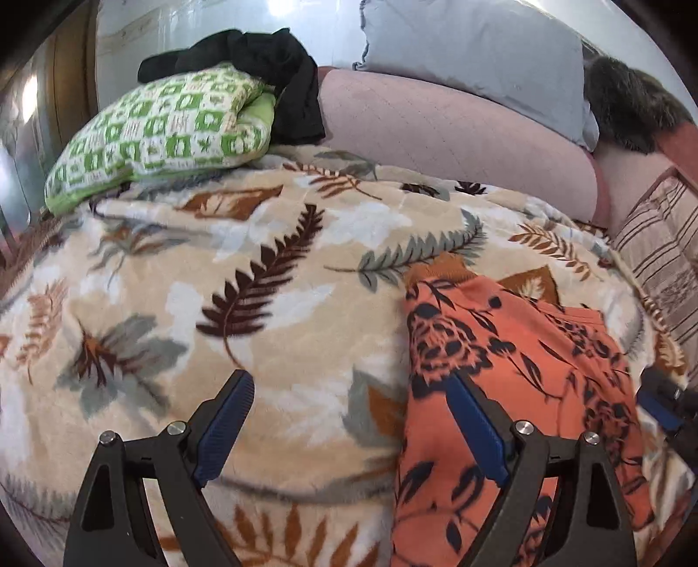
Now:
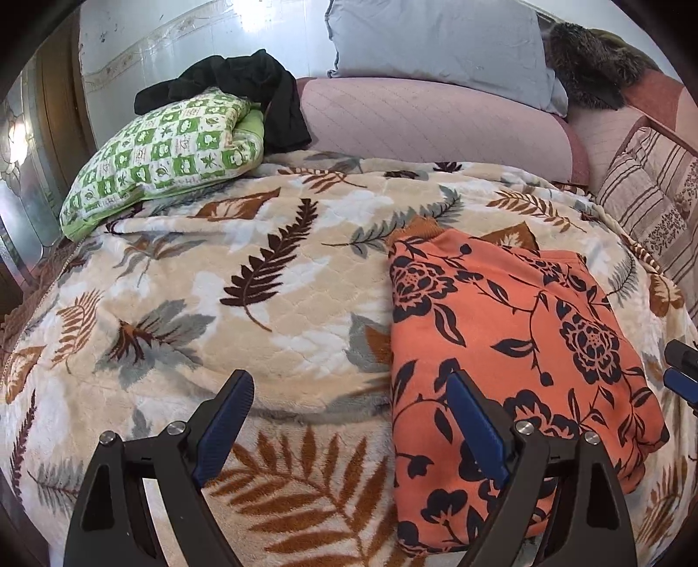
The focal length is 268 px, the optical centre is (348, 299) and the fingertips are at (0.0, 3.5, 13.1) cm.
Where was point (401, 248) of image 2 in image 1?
[424, 292]
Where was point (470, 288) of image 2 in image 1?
[505, 364]
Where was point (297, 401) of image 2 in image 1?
[282, 483]
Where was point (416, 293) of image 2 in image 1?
[443, 362]
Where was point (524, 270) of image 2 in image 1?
[554, 336]
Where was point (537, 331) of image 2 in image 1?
[564, 425]
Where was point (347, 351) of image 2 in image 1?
[344, 417]
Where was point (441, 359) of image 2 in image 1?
[465, 463]
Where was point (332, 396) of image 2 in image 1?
[324, 479]
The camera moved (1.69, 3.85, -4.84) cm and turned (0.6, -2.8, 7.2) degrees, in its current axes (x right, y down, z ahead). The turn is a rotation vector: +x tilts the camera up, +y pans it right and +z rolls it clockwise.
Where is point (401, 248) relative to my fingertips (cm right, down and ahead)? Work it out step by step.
In image 1: (424, 292)
Lens distortion: small
Corrected for the turn = (424, 292) rotated by (-0.6, 2.8, -7.2) degrees = (437, 284)
Parallax in x = 437 - 401 = 36 px
Pixels from centre = 437 - 348 = 89 px
Depth = (focal length · move right - pixels from centre · move ahead) / parallax = (268 · 1.69 - 89 · (-4.84)) / 36 = (452.92 - (-430.76)) / 36 = 883.68 / 36 = 24.5 cm
Right of the camera ≈ 5.0 cm
Down from the camera ≈ -4.8 cm
Offset = (right, down, depth) - fingertips = (5.0, -4.8, 24.5) - (0.0, 3.5, 13.1) = (5.0, -8.3, 11.4) cm
Would the fingertips close on that exact spot? no
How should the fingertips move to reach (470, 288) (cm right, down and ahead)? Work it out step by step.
In image 1: (505, 364)
Lens distortion: too large to triangulate
Estimated depth ≈ 18.5 cm
Right of the camera ≈ 9.1 cm
Down from the camera ≈ -0.9 cm
Offset = (right, down, depth) - fingertips = (9.1, -0.9, 18.5) - (0.0, 3.5, 13.1) = (9.1, -4.4, 5.4) cm
Would the fingertips close on that exact spot? no
